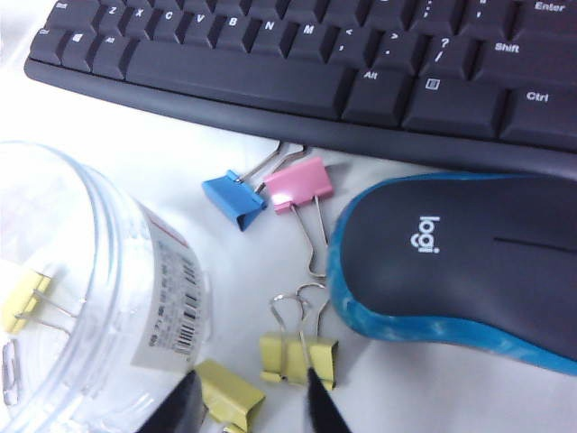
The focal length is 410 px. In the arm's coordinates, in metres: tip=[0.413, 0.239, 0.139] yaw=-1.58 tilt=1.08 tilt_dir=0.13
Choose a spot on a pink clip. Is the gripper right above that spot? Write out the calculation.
Pink clip: at (295, 185)
Spot straight below the gripper: (306, 398)
Gap right in the picture ≈ -0.003 m
Gap up in the picture ≈ 0.079 m
Picture right, in the arm's axes = (cos(yaw), sin(yaw)) = (cos(-1.58), sin(-1.58)) = (-0.009, -1.000)
Picture up, in the arm's axes = (-sin(yaw), cos(yaw)) = (1.000, -0.009)
Move = gap right × picture right + gap up × picture up = -0.003 × (-0.009, -1.000) + 0.079 × (1.000, -0.009) = (0.079, 0.002) m
Goal = tip + move = (0.413, 0.239) + (0.079, 0.002) = (0.492, 0.241) m
Length of the move = √(0.079² + 0.002²) = 0.079 m
Lined up (within 0.02 m)? 0.079 ≥ 0.02, so no
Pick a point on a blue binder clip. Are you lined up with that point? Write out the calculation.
Blue binder clip: at (241, 203)
Spot straight below the gripper: (306, 398)
Gap right in the picture ≈ -0.026 m
Gap up in the picture ≈ 0.074 m
Picture right, in the arm's axes = (cos(yaw), sin(yaw)) = (cos(-1.58), sin(-1.58)) = (-0.009, -1.000)
Picture up, in the arm's axes = (-sin(yaw), cos(yaw)) = (1.000, -0.009)
Move = gap right × picture right + gap up × picture up = -0.026 × (-0.009, -1.000) + 0.074 × (1.000, -0.009) = (0.074, 0.025) m
Goal = tip + move = (0.413, 0.239) + (0.074, 0.025) = (0.487, 0.264) m
Length of the move = √(0.074² + 0.025²) = 0.078 m
Lined up (within 0.02 m)? 0.078 ≥ 0.02, so no
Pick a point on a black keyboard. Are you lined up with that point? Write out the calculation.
Black keyboard: at (447, 83)
Spot straight below the gripper: (306, 398)
Gap right in the picture ≈ 0.059 m
Gap up in the picture ≈ 0.105 m
Picture right, in the arm's axes = (cos(yaw), sin(yaw)) = (cos(-1.58), sin(-1.58)) = (-0.009, -1.000)
Picture up, in the arm's axes = (-sin(yaw), cos(yaw)) = (1.000, -0.009)
Move = gap right × picture right + gap up × picture up = 0.059 × (-0.009, -1.000) + 0.105 × (1.000, -0.009) = (0.104, -0.060) m
Goal = tip + move = (0.413, 0.239) + (0.104, -0.060) = (0.517, 0.179) m
Length of the move = √(0.104² + (-0.060)²) = 0.120 m
Lined up (within 0.02 m)? 0.120 ≥ 0.02, so no
